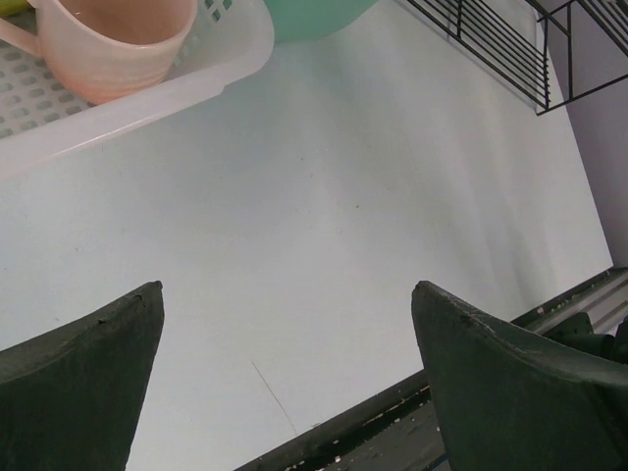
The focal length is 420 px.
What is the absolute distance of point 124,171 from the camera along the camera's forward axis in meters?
0.307

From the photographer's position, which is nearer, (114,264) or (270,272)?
(114,264)

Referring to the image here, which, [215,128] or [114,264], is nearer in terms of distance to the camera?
[114,264]

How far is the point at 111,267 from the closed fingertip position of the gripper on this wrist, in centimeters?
19.5

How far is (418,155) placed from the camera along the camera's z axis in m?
0.502

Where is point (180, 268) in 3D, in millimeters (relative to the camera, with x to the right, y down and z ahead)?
(-103, 25, 318)

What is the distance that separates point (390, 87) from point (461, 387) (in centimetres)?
44.3

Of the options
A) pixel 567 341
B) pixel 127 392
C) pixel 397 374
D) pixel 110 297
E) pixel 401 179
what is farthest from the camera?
pixel 567 341

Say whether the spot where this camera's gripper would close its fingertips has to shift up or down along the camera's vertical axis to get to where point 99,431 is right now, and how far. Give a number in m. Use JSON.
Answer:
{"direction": "down", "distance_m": 0.027}

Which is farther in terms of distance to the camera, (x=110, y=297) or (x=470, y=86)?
(x=470, y=86)

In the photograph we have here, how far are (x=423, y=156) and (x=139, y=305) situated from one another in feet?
1.441

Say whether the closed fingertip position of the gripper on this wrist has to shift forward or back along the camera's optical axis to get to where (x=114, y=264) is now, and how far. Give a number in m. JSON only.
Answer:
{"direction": "forward", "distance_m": 0.142}

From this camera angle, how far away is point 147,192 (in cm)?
31.4

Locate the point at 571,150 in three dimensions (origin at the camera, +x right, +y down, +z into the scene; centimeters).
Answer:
(43.5, -14.4, 73.3)

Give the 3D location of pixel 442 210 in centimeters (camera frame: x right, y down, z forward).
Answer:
(15.1, -3.0, 50.8)

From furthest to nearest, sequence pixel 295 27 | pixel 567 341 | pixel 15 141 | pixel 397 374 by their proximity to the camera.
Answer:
1. pixel 567 341
2. pixel 397 374
3. pixel 295 27
4. pixel 15 141

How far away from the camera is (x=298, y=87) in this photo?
1.368 ft

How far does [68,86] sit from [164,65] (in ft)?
0.248

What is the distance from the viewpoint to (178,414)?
298mm

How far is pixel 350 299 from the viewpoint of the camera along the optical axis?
40.7 cm

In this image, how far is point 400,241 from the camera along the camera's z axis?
45.9 centimetres

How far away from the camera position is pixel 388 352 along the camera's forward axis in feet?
1.382

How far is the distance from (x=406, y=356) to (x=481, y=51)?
45.6cm

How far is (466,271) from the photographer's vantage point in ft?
1.688

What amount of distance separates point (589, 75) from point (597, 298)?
1.271 ft

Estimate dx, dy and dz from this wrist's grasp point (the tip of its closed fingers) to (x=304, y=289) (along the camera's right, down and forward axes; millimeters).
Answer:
(1, 29, 230)

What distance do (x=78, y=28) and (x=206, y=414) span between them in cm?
26.5
